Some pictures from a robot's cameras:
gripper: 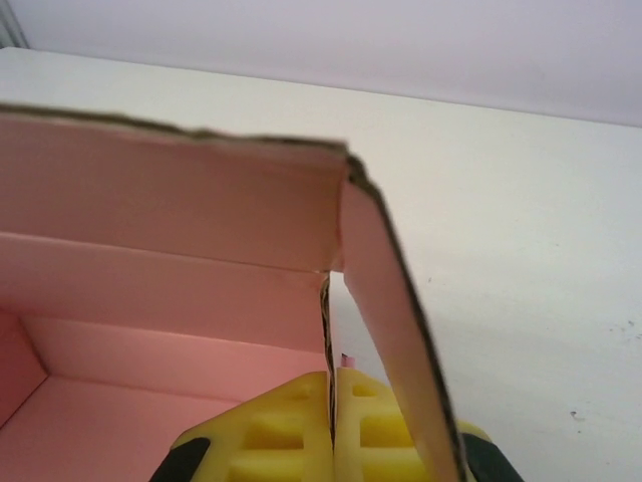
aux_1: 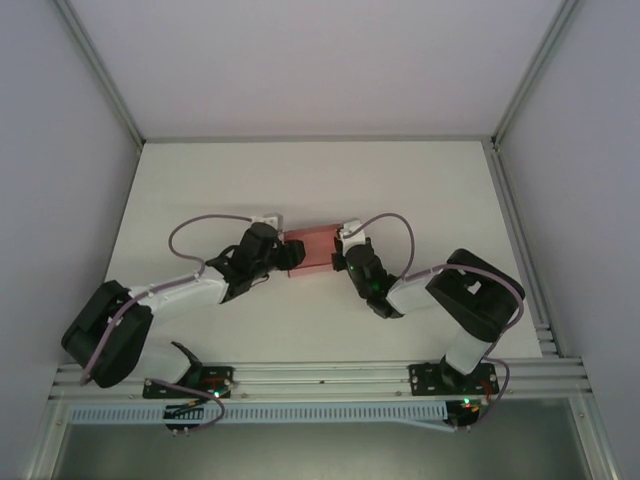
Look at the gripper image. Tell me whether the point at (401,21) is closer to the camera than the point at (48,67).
Yep.

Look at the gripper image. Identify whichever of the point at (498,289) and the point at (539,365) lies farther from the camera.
The point at (498,289) is further away.

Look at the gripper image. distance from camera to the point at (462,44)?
Approximately 40.4 cm.

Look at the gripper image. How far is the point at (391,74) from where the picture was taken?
I'd estimate 45.1 cm.

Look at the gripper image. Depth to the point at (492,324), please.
The camera is 20.8 cm from the point at (492,324).

